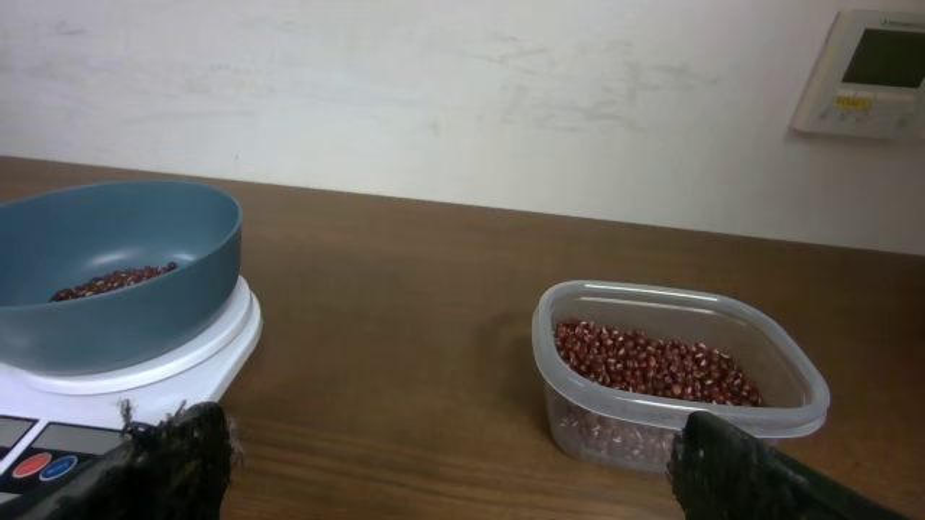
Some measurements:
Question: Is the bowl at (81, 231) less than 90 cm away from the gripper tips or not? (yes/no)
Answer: Yes.

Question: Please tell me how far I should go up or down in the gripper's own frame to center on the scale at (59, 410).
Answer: Down 11.9 cm.

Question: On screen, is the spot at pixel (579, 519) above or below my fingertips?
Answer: Below.

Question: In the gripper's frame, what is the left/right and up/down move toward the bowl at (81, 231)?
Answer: Left 28.1 cm / down 5.3 cm.

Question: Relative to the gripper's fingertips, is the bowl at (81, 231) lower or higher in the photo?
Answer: Higher.

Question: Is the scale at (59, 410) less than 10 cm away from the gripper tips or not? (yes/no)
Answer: No.

